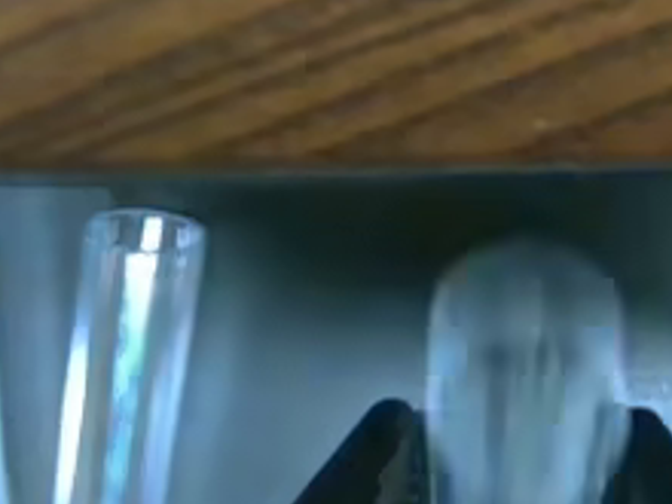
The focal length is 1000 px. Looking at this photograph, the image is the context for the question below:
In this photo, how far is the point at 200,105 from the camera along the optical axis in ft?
0.506

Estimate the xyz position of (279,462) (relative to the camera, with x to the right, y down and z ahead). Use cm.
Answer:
(-0.8, 3.4, 16.9)

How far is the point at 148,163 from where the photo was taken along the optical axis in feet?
0.520

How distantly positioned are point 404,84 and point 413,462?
2.50 inches

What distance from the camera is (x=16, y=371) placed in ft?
0.577

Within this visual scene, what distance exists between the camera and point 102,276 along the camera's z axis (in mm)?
167

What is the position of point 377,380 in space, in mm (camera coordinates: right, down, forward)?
(7, 20, 159)

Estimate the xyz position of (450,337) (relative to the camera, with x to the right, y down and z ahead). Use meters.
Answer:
(0.017, 0.012, 0.148)

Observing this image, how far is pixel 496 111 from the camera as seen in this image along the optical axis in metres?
0.140

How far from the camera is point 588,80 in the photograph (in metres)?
0.136

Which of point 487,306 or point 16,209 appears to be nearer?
point 487,306

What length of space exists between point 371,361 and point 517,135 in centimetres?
4.3

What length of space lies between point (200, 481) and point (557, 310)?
0.067 metres

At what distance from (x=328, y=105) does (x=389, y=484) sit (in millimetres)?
72

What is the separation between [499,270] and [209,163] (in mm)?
47

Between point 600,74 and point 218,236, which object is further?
point 218,236

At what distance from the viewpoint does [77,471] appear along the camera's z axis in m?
0.179

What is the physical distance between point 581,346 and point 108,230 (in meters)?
0.075

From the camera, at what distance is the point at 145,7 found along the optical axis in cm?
15.3

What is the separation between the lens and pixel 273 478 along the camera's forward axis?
170 mm
